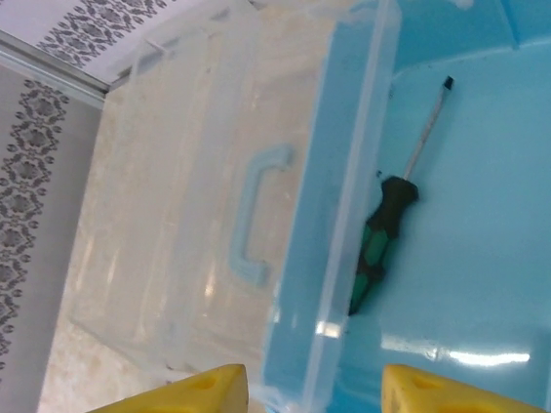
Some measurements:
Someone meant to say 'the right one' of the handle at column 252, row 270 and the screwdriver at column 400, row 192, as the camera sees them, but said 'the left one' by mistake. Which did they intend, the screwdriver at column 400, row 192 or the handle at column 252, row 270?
the screwdriver

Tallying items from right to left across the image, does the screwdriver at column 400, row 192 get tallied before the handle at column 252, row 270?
yes

